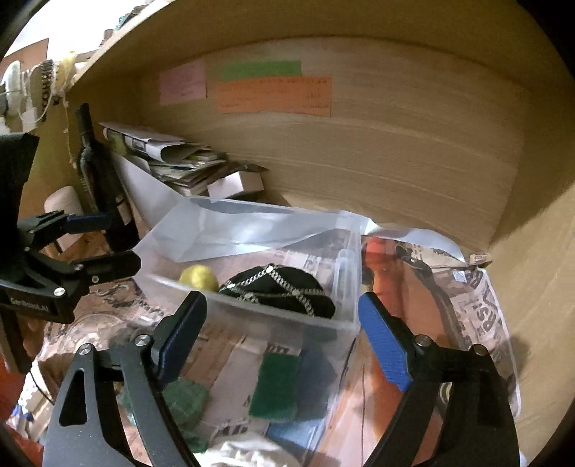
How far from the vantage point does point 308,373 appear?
191mm

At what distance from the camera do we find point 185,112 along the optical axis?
0.38 meters

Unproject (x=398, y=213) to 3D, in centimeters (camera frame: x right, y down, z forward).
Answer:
(19.0, -4.0, 32.7)

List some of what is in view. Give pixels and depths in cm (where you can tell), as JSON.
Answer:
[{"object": "small box", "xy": [237, 185], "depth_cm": 34.4}, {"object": "green sponge", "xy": [275, 384]}, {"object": "clear plastic bin", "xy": [345, 287]}, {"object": "green cloth", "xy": [183, 399], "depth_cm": 15.5}, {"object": "yellow soft ball", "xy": [198, 277], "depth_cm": 23.5}, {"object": "dark bottle", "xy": [104, 187], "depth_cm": 28.8}]

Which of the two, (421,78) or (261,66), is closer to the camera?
(421,78)

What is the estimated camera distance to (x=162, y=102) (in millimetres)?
387

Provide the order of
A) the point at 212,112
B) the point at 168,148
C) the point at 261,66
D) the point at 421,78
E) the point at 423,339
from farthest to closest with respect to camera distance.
the point at 212,112, the point at 168,148, the point at 261,66, the point at 421,78, the point at 423,339

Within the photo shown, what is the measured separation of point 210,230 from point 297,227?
146 millimetres

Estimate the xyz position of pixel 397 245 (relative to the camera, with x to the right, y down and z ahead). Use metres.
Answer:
(0.204, 0.014, 0.356)

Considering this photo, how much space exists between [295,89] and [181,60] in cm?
26.7

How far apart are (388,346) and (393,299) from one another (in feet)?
0.73

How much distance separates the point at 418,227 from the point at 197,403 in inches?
15.36

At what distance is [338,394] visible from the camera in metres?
0.17

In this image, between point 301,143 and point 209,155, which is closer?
point 301,143

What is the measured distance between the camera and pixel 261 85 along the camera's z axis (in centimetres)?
30.1

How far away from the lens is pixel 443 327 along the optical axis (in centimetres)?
21.7

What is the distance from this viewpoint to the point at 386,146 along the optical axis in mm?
281

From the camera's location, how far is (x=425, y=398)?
42 mm
